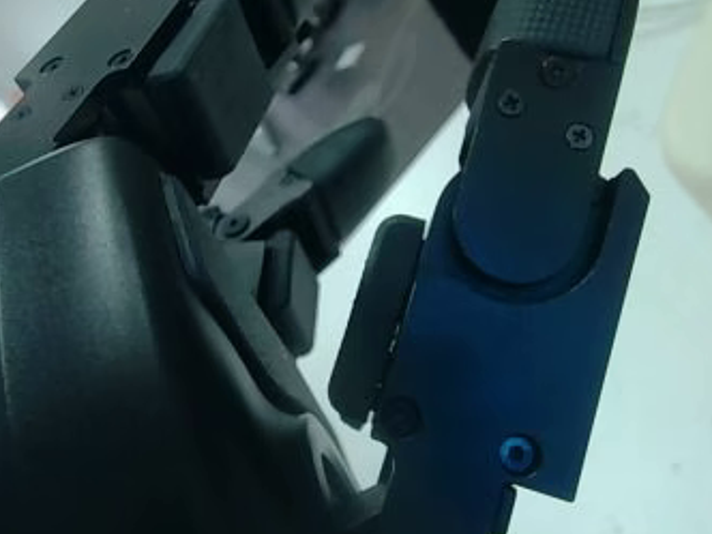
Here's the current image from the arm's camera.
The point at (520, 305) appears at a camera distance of 3.1 inches.
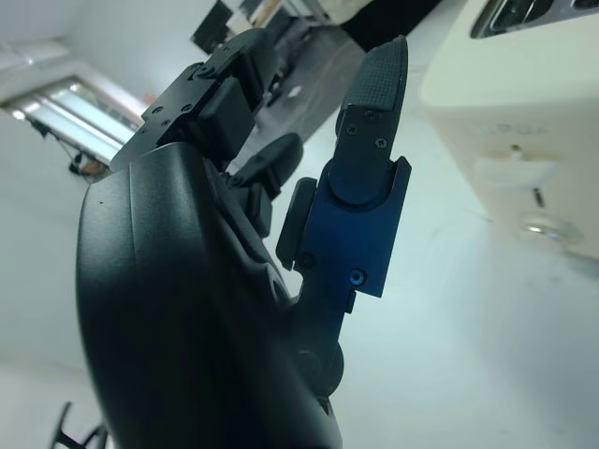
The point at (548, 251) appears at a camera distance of 8.5 inches.
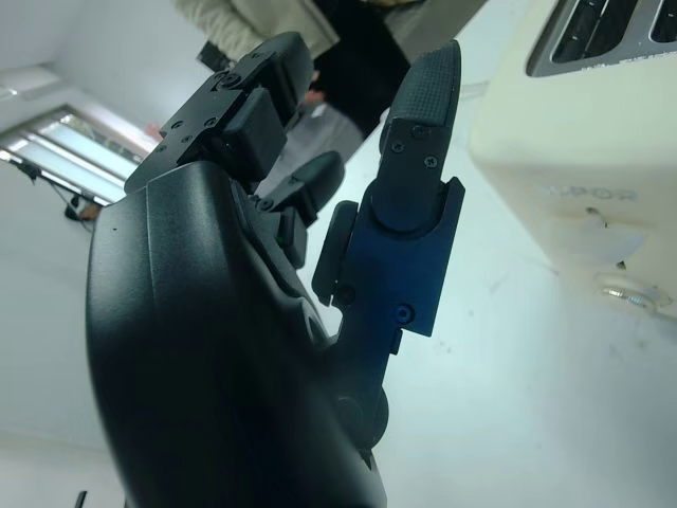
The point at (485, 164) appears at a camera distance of 6.4 inches.
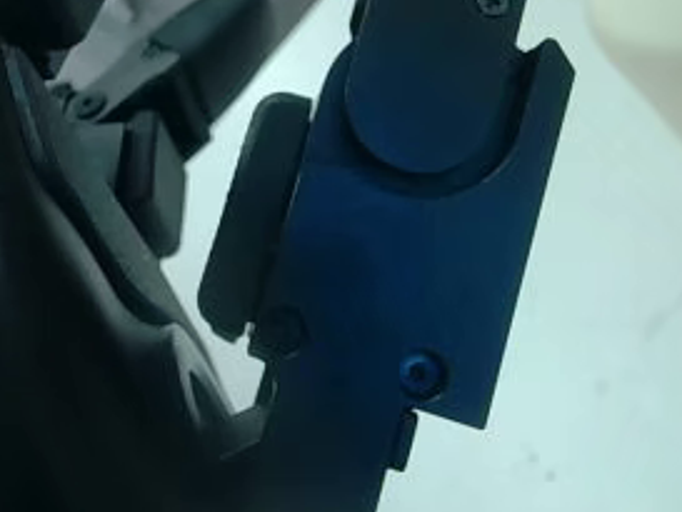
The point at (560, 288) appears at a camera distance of 13.4 inches.
